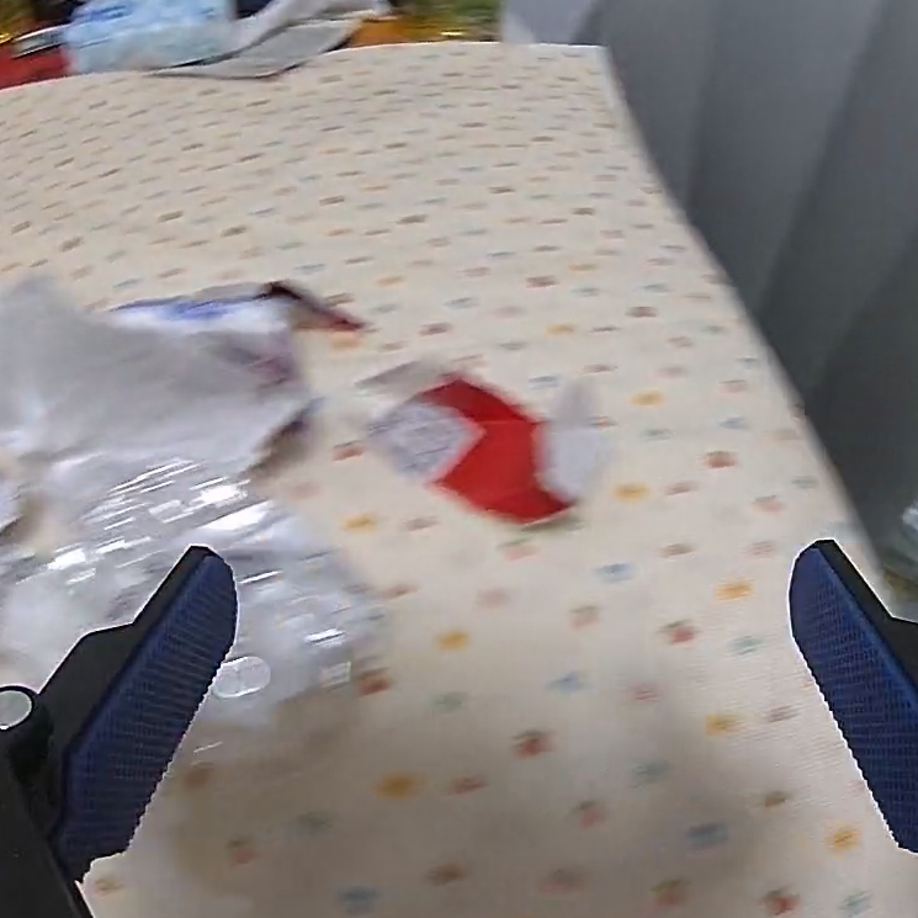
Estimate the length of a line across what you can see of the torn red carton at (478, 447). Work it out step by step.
Physical span ~ 4.2 cm
Endpoints: (472, 505), (486, 387)
Span in pixels = sqrt((486 - 472)**2 + (505 - 387)**2) = 119 px
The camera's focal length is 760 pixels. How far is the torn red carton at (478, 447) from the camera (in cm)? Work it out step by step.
Depth = focal length * physical span / span in pixels = 760 * 4.2 / 119 = 26.8 cm
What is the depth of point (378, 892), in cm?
14.7
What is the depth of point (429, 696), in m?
0.191
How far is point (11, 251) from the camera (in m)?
0.337
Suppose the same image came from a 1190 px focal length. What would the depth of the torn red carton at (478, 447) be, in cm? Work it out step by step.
Depth = focal length * physical span / span in pixels = 1190 * 4.2 / 119 = 42.0 cm
